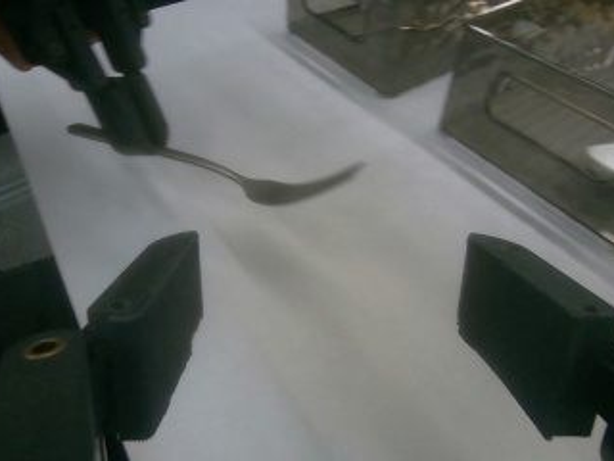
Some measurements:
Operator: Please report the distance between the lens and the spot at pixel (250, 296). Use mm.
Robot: About 221 mm.
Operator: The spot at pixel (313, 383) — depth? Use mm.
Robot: The camera is 192 mm from the spot at pixel (313, 383).
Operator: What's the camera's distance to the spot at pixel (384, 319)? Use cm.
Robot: 21.3 cm or so.
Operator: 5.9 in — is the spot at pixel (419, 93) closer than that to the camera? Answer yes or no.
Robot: No.
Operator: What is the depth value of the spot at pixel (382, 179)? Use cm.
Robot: Depth: 27.6 cm.
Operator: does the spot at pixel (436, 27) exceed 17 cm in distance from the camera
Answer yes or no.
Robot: Yes.
